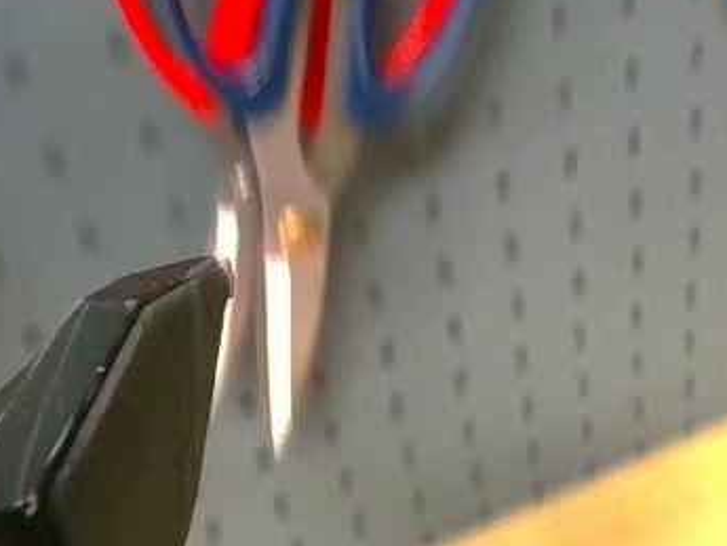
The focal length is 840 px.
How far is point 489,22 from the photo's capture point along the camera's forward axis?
9.32 inches

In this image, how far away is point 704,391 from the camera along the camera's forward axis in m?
0.339

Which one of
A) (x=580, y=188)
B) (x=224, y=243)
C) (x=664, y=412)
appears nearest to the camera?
(x=224, y=243)

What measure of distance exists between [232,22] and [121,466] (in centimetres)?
14.5

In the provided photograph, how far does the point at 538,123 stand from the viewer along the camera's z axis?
25.8 centimetres

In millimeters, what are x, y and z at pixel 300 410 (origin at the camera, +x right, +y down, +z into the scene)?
(-21, 46, 288)

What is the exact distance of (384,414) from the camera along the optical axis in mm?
300

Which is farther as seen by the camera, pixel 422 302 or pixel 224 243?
pixel 422 302

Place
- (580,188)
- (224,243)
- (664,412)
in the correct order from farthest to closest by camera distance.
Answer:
(664,412), (580,188), (224,243)

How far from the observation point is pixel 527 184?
0.879 feet

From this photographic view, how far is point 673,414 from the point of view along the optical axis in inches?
13.40

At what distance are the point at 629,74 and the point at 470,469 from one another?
0.160 meters

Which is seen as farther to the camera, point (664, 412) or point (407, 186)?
point (664, 412)

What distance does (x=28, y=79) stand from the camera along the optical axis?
21.4cm

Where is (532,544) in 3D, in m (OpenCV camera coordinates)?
(0.064, 0.102, 0.314)

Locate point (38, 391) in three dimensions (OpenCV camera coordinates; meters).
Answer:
(-0.027, 0.010, 0.074)

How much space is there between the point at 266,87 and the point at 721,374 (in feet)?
0.771

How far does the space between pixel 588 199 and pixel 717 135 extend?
0.053 m

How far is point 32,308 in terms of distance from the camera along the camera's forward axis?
0.247 m

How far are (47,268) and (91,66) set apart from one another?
0.061m

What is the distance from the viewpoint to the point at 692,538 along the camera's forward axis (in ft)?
0.985

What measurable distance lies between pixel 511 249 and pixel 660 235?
6.0 cm

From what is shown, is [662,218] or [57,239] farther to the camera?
[662,218]
